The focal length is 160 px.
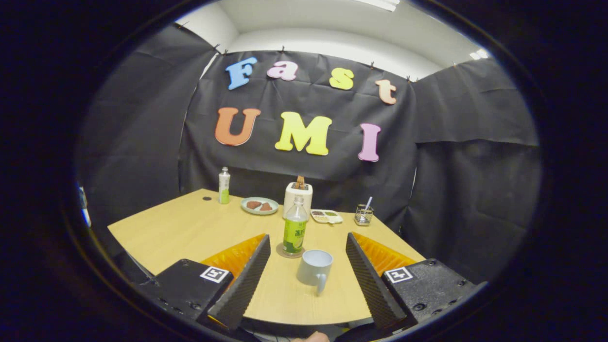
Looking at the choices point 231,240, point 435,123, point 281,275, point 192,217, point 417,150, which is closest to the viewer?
point 281,275

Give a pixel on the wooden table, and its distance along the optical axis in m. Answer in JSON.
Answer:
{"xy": [190, 229], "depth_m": 0.379}

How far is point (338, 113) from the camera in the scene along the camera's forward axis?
0.997 metres

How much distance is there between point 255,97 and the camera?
95.3 centimetres

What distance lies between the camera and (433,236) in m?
0.660

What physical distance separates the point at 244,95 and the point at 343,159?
2.861 ft

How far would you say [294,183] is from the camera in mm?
853

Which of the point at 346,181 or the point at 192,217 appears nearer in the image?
the point at 192,217

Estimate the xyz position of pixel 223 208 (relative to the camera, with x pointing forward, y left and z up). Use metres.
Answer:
(0.673, 0.393, -0.207)

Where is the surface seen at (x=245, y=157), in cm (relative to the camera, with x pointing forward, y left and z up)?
(95.0, 37.6, 10.2)

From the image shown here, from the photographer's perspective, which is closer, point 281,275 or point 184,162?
point 281,275

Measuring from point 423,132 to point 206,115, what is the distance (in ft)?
5.343

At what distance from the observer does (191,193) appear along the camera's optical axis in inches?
30.82

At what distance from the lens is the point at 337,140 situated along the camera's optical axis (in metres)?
0.990

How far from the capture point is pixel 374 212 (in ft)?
3.302

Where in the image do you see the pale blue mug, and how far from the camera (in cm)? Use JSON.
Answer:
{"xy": [314, 269], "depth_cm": 25.7}

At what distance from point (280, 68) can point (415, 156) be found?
1316mm

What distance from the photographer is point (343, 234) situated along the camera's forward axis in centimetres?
56.0

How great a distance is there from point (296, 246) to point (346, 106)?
1.038 metres

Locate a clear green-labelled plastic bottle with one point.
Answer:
(295, 227)
